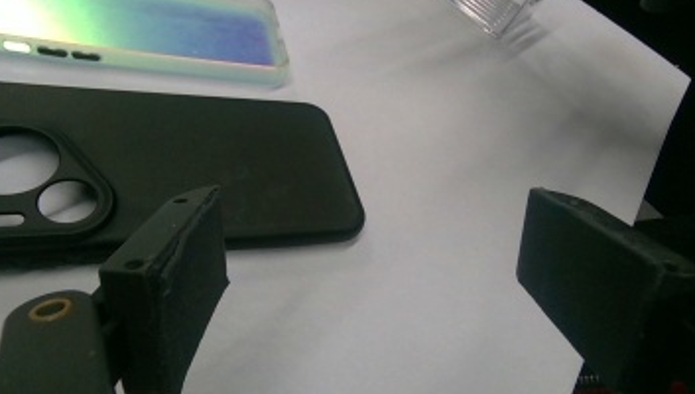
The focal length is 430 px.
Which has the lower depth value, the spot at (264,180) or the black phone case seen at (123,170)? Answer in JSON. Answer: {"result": "black phone case seen at (123,170)"}
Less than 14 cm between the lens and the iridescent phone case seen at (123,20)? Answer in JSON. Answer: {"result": false}
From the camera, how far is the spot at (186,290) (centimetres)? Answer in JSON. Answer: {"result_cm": 7.2}
